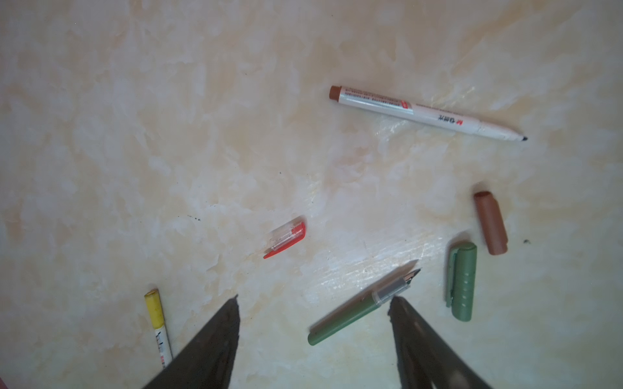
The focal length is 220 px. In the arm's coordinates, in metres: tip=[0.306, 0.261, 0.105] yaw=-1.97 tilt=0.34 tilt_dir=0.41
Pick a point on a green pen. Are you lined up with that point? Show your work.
Green pen: at (379, 296)
Where the gripper would land: (340, 221)
Offset right in the picture: about 0.035 m
Offset up in the picture: about -0.056 m
Picture right, in the arm's axes = (cos(yaw), sin(yaw)) = (cos(-1.97), sin(-1.97)) = (-0.389, -0.921)
Picture up, in the arm's axes = (-sin(yaw), cos(yaw)) = (0.921, -0.389)
Move = offset right * picture right + offset up * picture up = 0.035 * (-0.389, -0.921) + (-0.056) * (0.921, -0.389) = (-0.065, -0.010) m
Target = tip + move = (0.306, 0.261) + (-0.065, -0.010) = (0.241, 0.251) m
Length of the move = sqrt((-0.065)^2 + (-0.010)^2) = 0.066 m
Lined up (within 0.02 m)? 0.066 >= 0.02, so no
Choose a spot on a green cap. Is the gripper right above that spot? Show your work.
Green cap: at (461, 261)
Where the gripper would land: (340, 221)
Offset right in the picture: about 0.091 m
Offset up in the picture: about -0.018 m
Picture right, in the arm's axes = (cos(yaw), sin(yaw)) = (cos(-1.97), sin(-1.97)) = (-0.389, -0.921)
Picture up, in the arm's axes = (-sin(yaw), cos(yaw)) = (0.921, -0.389)
Move = offset right * picture right + offset up * picture up = 0.091 * (-0.389, -0.921) + (-0.018) * (0.921, -0.389) = (-0.052, -0.077) m
Target = tip + move = (0.306, 0.261) + (-0.052, -0.077) = (0.254, 0.184) m
Length of the move = sqrt((-0.052)^2 + (-0.077)^2) = 0.093 m
Lined up (within 0.02 m)? 0.093 >= 0.02, so no
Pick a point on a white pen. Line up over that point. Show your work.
White pen: at (349, 96)
Where the gripper would land: (340, 221)
Offset right in the picture: about 0.005 m
Offset up in the picture: about 0.092 m
Picture right, in the arm's axes = (cos(yaw), sin(yaw)) = (cos(-1.97), sin(-1.97)) = (-0.389, -0.921)
Picture up, in the arm's axes = (-sin(yaw), cos(yaw)) = (0.921, -0.389)
Move = offset right * picture right + offset up * picture up = 0.005 * (-0.389, -0.921) + 0.092 * (0.921, -0.389) = (0.083, -0.040) m
Target = tip + move = (0.306, 0.261) + (0.083, -0.040) = (0.389, 0.221) m
Length of the move = sqrt(0.083^2 + (-0.040)^2) = 0.092 m
Lined up before moving (within 0.02 m)? 0.092 >= 0.02, so no
